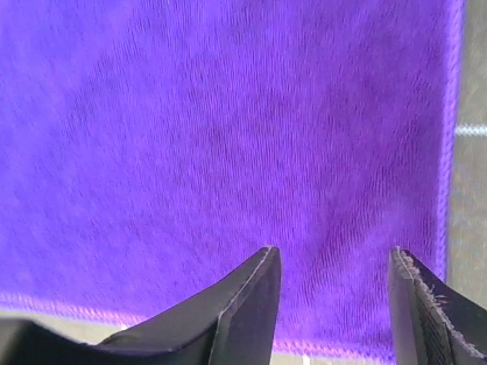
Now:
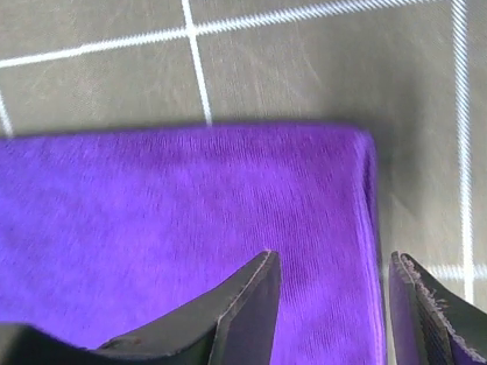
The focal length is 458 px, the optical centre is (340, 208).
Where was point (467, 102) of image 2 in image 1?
out of view
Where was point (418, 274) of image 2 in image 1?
on the gripper
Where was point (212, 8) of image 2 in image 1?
out of view
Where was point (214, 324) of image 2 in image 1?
on the gripper
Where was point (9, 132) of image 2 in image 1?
out of view
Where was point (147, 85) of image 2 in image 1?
out of view
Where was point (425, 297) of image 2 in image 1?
on the gripper
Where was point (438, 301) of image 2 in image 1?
on the gripper
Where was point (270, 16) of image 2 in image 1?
out of view
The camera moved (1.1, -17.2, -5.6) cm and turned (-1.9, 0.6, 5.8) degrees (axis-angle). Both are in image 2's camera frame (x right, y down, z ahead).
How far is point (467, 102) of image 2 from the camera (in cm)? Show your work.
Same point in image 1: out of view, so can't triangulate
Depth by eye ≈ 16.8 cm
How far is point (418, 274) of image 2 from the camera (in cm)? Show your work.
Same point in image 1: it moves with the camera, so can't triangulate
Depth by eye ≈ 12.0 cm
